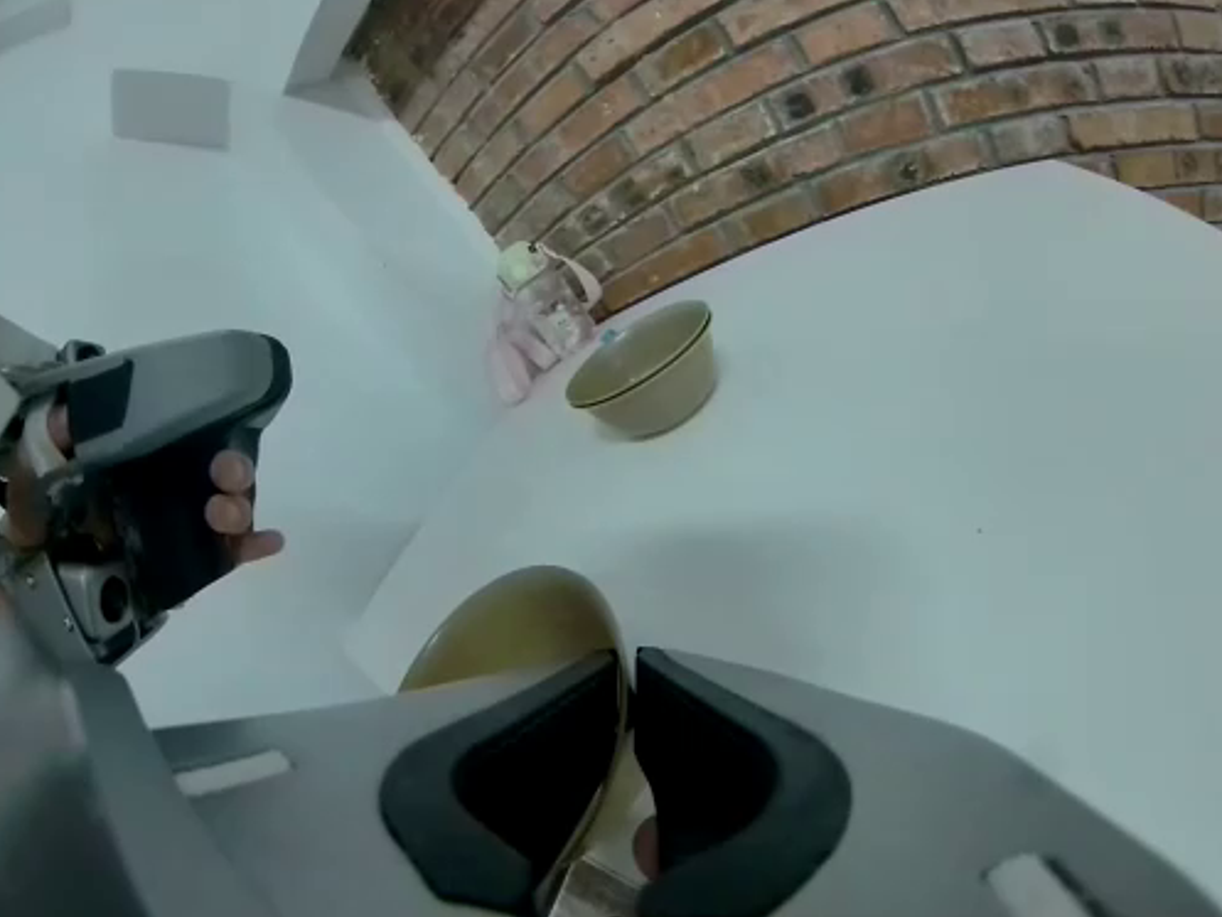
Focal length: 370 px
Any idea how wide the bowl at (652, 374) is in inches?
3.4 inches

